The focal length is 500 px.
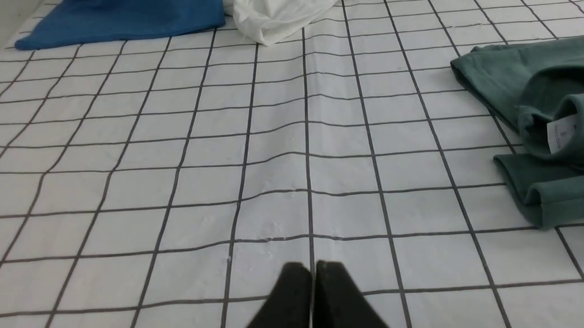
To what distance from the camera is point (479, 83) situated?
0.407 metres

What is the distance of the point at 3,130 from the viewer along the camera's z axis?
1.417 feet

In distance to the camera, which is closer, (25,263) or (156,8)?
(25,263)

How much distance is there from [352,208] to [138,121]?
0.207 meters

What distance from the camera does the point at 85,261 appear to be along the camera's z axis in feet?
1.005

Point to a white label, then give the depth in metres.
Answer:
[561, 134], 0.294 metres

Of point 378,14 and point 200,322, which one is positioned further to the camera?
point 378,14

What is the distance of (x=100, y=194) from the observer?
0.354 meters

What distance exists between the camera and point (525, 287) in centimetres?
26.1

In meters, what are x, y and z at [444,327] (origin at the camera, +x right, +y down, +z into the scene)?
(0.075, 0.081, 0.248)

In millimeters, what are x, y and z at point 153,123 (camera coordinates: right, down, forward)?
(-114, -33, 420)

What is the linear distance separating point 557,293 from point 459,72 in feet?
0.732

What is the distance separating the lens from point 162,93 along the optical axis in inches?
18.09

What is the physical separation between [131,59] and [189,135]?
0.540 feet

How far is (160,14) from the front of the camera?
22.37 inches

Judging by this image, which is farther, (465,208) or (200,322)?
(465,208)

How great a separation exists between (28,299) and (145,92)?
0.227 metres

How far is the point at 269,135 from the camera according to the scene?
0.391 metres
